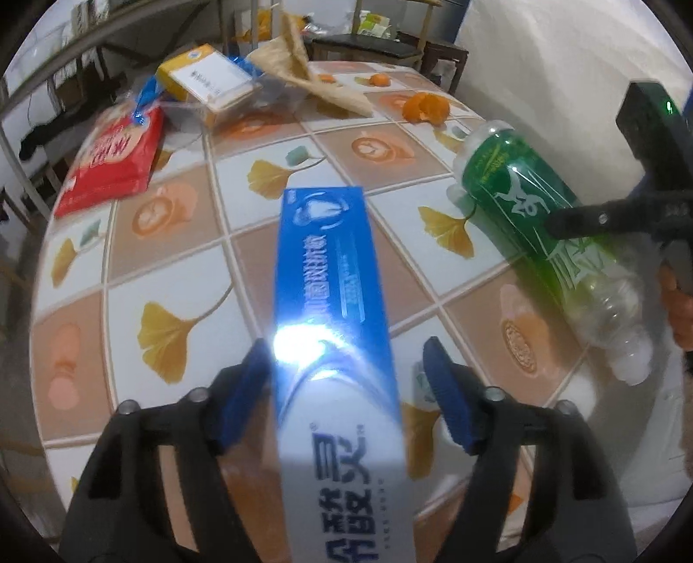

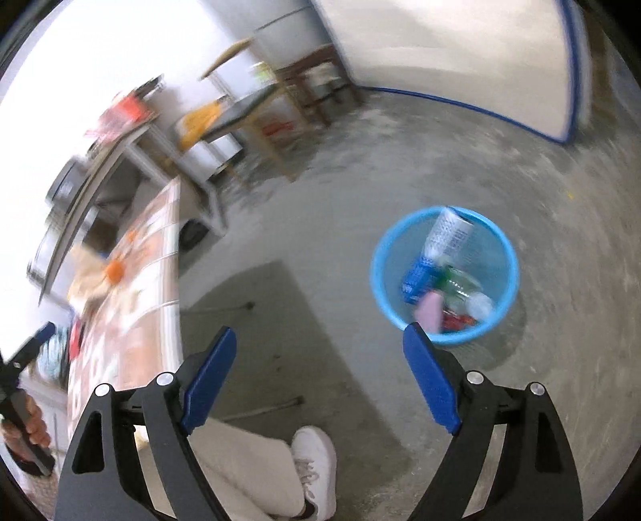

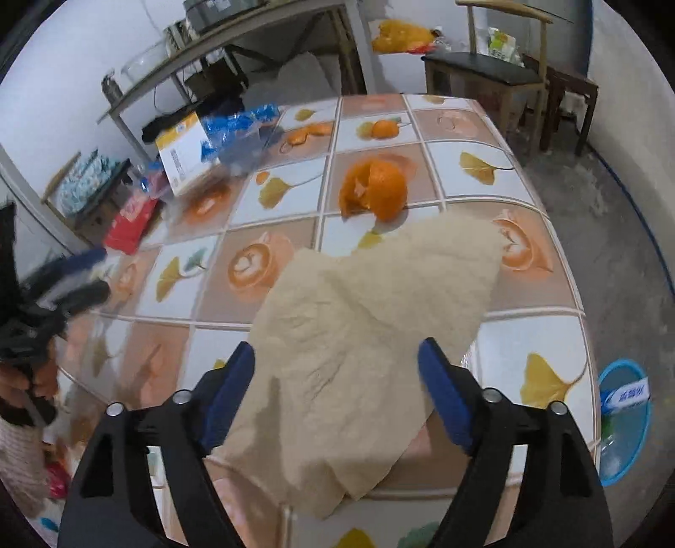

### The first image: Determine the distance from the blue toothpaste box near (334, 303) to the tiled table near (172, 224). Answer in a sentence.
The blue toothpaste box near (334, 303) and the tiled table near (172, 224) sit about 14.0 cm from each other.

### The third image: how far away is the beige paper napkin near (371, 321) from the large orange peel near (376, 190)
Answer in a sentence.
The distance from the large orange peel near (376, 190) to the beige paper napkin near (371, 321) is 9.7 cm.

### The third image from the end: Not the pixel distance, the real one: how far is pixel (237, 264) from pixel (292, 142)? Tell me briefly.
The estimated distance from pixel (292, 142) to pixel (237, 264) is 13.5 cm.

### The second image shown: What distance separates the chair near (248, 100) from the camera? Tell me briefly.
The depth at the chair near (248, 100) is 94.6 cm.

